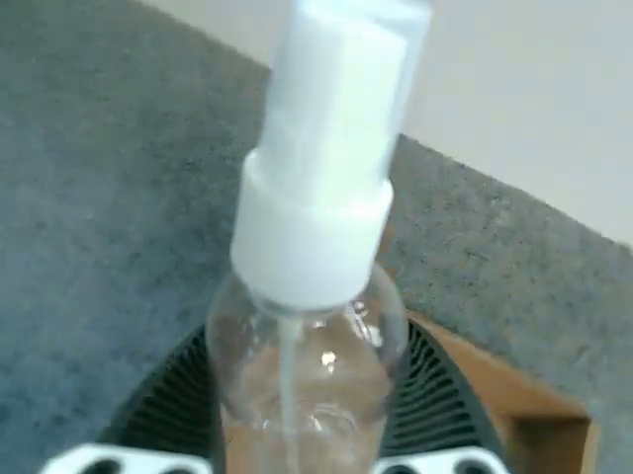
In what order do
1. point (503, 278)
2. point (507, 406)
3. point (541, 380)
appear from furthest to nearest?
point (503, 278), point (541, 380), point (507, 406)

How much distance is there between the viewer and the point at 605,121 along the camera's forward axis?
26.8 centimetres

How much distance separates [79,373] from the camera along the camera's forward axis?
23.3 centimetres

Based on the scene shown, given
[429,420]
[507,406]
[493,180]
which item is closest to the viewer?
[429,420]

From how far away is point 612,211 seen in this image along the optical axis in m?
0.305

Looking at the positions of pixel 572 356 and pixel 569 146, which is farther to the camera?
pixel 569 146

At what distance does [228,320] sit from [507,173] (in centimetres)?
28.2

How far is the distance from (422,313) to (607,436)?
11.9 centimetres

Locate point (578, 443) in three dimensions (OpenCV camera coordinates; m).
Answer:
(0.115, 0.095, 0.205)

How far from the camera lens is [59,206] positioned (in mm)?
284

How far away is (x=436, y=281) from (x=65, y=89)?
306mm

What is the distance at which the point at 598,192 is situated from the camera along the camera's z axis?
0.988 ft

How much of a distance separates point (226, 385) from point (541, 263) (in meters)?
0.261

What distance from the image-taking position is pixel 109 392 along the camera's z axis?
0.230 meters

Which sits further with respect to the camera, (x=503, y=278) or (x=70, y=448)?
(x=503, y=278)

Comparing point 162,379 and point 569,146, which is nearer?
point 162,379

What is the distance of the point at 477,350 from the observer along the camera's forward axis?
222mm

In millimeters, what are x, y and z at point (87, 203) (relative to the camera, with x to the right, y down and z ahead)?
(-154, -22, 287)

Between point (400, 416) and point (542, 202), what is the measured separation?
0.282 meters

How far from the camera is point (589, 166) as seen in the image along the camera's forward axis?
0.293 m

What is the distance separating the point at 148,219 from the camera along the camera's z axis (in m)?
0.286

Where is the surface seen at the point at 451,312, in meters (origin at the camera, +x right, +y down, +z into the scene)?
(0.076, 0.046, 0.274)

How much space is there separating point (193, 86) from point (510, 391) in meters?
0.307
